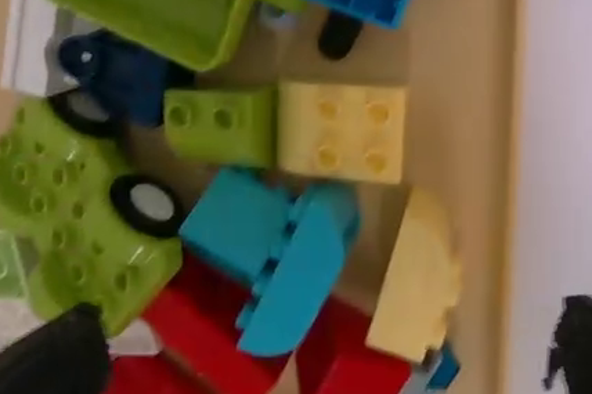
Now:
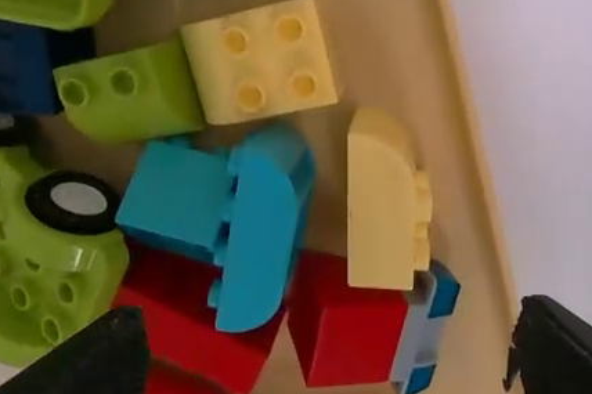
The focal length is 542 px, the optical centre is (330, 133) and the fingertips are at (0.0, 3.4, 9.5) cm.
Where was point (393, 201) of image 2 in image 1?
[427, 285]
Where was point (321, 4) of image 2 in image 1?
[408, 98]
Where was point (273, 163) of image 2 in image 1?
[331, 220]
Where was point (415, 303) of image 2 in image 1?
[418, 372]
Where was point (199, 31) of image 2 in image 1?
[297, 91]
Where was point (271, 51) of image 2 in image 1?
[356, 127]
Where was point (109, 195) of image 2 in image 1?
[178, 206]
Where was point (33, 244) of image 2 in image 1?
[102, 230]
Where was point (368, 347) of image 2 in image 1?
out of view
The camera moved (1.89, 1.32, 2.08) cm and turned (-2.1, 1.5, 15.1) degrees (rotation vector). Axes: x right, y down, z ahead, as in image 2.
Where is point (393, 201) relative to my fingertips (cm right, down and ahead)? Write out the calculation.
In image 1: (427, 285)
Lens distortion: small
Corrected for the turn = (427, 285) rotated by (2.1, -1.5, -15.1) degrees = (445, 235)
Shift in x = 445 − 393 = 52 px
Pixels from centre = 445 − 330 = 115 px
Depth = (focal length × move right − pixels from centre × move ahead) / shift = (542 × 1.89 − 115 × 2.08) / 52 = (1024.38 − 239.2) / 52 = 785.18 / 52 = 15.1 cm
Right of the camera = (x − centre x) × depth / focal length = (393 − 330) × 15.1 / 542 = 1.8 cm
Down from the camera = (y − centre y) × depth / focal length = (201 − 133) × 15.1 / 542 = 1.9 cm
Offset = (right, down, depth) − fingertips = (1.8, 1.9, 15.1) − (0.0, 3.4, 9.5) = (1.8, -1.5, 5.6) cm
Between the fingers? no
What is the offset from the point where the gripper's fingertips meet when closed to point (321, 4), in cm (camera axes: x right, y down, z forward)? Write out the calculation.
In image 1: (408, 98)
Lens distortion: small
Corrected for the turn = (408, 98) rotated by (2.1, -1.5, -15.1) degrees = (380, 61)
Shift in x = 380 − 321 = 59 px
Pixels from centre = 380 − 330 = 50 px
Depth = (focal length × move right − pixels from centre × move ahead) / shift = (542 × 1.89 − 50 × 2.08) / 59 = (1024.38 − 104) / 59 = 920.38 / 59 = 15.6 cm
Right of the camera = (x − centre x) × depth / focal length = (321 − 330) × 15.6 / 542 = -0.3 cm
Down from the camera = (y − centre y) × depth / focal length = (4 − 133) × 15.6 / 542 = -3.7 cm
Offset = (right, down, depth) − fingertips = (-0.3, -3.7, 15.6) − (0.0, 3.4, 9.5) = (-0.3, -7.1, 6.1) cm
Between the fingers? no
